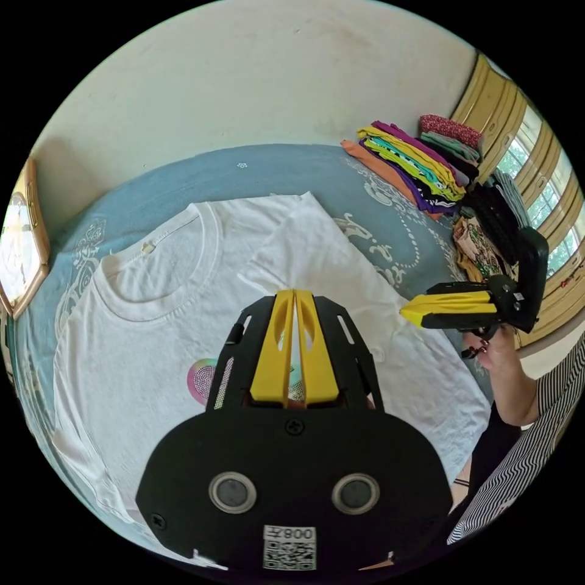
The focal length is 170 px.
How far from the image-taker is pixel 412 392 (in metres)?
0.21

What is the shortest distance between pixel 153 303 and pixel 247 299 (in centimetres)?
13.5

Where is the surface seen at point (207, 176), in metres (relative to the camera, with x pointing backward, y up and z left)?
(-0.307, 0.281, 0.202)

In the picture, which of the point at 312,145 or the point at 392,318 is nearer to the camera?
the point at 392,318

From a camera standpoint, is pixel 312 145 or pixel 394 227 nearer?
pixel 394 227

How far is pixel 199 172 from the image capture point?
12.18 inches

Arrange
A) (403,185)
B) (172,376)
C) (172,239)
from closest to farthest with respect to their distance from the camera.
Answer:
(172,376), (172,239), (403,185)

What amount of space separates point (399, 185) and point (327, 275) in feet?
1.80

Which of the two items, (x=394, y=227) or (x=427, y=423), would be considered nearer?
(x=427, y=423)

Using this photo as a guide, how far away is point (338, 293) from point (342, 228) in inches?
6.07

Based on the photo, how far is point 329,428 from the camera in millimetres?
46

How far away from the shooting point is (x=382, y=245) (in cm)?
33.4

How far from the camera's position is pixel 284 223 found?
28.4 centimetres

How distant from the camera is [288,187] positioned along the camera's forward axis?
1.108 feet

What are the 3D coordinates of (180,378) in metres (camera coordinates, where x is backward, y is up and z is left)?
(-0.165, -0.095, 0.137)

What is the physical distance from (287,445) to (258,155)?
22.34 inches

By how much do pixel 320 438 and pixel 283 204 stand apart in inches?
13.47

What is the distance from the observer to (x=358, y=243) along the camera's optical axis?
1.042 feet

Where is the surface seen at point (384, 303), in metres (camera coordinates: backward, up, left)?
(-0.260, -0.009, -0.147)

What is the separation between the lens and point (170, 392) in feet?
0.51

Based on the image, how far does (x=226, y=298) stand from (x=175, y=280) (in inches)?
3.31

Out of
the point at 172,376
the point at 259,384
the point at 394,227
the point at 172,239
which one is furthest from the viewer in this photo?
the point at 394,227

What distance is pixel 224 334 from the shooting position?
0.20 meters
